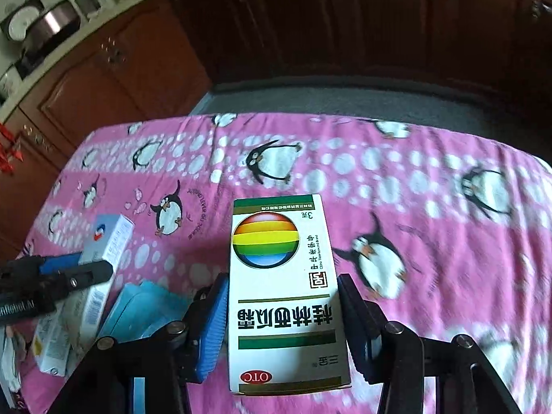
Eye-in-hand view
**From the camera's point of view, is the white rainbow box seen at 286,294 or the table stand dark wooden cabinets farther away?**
It's the table stand dark wooden cabinets.

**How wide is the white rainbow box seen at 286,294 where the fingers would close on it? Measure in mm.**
Maybe 49 mm.

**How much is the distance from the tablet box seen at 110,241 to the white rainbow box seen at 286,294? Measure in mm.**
Close to 154 mm.

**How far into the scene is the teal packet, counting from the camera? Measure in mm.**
It's roughly 150 mm from the lens.

